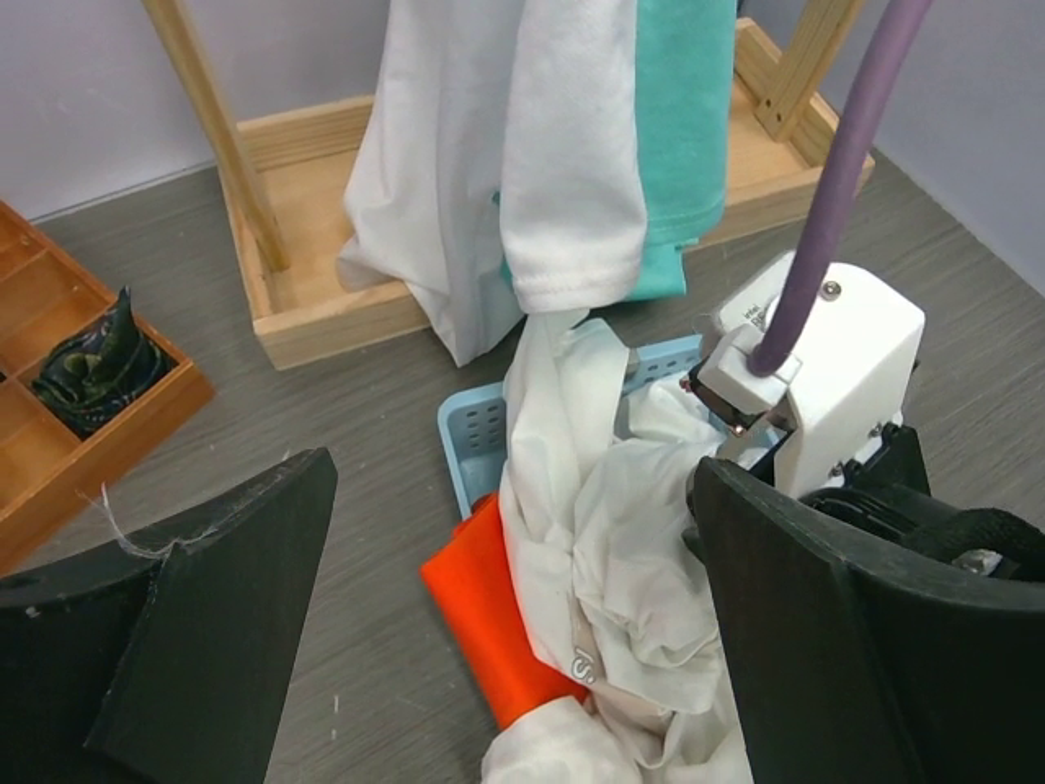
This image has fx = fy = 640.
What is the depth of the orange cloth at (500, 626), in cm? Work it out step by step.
Real span ≈ 9.9 cm
Opposite edges: (455, 531), (539, 706)
Apparent span = √((539 − 455)² + (706 − 531)²) = 194 px
Depth = focal length × real span / apparent span = 640 × 9.9 / 194 = 32.7 cm
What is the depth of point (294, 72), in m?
0.618
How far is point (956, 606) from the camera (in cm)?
6.3
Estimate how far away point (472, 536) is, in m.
0.354
